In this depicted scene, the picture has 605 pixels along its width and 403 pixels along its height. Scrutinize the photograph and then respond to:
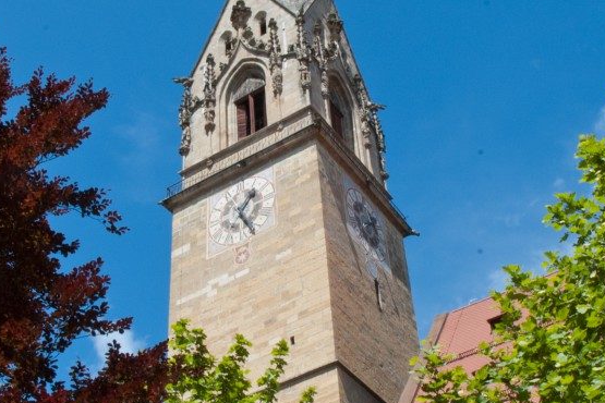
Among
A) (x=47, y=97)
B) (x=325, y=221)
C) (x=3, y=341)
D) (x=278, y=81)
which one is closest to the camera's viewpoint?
(x=3, y=341)

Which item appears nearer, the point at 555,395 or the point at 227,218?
the point at 555,395

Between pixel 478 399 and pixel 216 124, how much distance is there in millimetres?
21137

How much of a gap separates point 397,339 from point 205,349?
15126mm

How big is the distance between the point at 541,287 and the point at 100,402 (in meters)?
5.29

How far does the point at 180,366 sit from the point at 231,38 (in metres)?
24.3

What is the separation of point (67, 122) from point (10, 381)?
8.36ft

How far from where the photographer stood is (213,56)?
3369 centimetres

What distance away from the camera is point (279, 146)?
28.0 meters

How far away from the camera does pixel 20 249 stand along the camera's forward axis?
8.33 m

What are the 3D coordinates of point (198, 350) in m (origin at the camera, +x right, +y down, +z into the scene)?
(-1.23, 1.77, 12.31)

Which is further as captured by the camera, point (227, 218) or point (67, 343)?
point (227, 218)

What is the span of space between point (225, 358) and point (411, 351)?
16219mm

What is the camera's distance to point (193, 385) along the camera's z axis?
438 inches

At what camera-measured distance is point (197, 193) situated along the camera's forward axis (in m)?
29.2

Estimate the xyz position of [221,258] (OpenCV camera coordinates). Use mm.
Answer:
(-2101, 1489, 26970)

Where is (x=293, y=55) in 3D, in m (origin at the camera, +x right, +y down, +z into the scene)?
(-0.27, -4.33, 30.96)

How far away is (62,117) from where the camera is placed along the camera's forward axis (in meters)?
9.06

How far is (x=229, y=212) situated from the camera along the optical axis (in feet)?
92.1

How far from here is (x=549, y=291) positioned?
11059 mm

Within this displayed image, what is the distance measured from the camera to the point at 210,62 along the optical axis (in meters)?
33.5

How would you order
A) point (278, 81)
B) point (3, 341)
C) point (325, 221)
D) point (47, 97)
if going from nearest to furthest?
point (3, 341) → point (47, 97) → point (325, 221) → point (278, 81)

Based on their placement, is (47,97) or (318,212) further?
(318,212)
